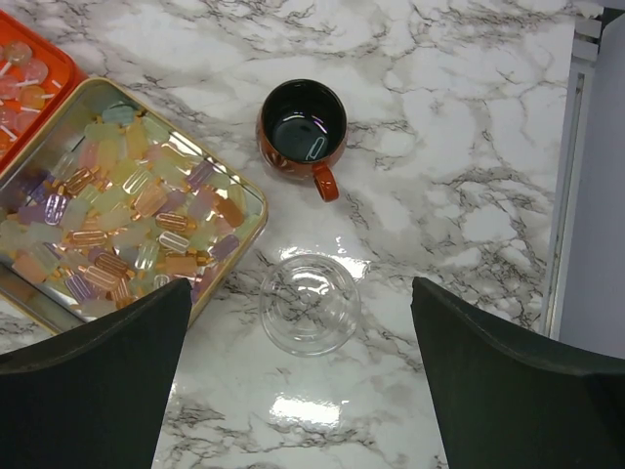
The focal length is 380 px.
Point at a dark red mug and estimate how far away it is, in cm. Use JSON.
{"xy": [303, 117], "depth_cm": 35.9}
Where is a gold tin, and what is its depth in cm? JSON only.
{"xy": [60, 136], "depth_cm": 32.1}
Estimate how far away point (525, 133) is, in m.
0.41
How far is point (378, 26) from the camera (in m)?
0.40
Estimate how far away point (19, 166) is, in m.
0.30
